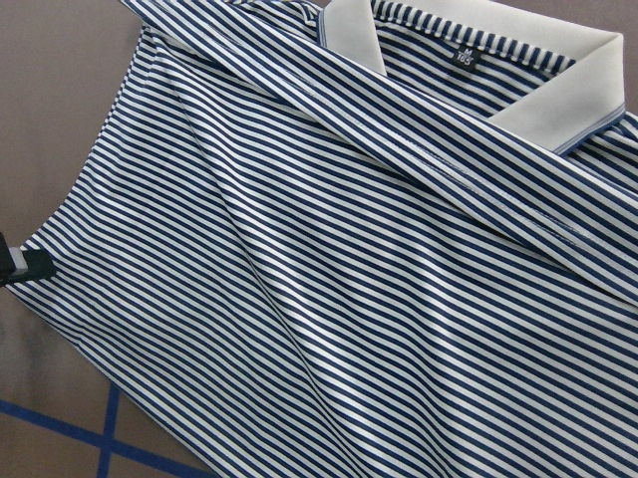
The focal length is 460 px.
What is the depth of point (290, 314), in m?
0.313
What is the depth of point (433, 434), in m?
0.285
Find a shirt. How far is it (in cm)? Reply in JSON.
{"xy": [340, 239], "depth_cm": 30.9}
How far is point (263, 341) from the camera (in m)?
0.324
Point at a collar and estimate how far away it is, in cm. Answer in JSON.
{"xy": [581, 100], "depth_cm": 26.2}
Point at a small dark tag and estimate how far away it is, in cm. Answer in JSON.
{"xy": [466, 57], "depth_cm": 28.7}
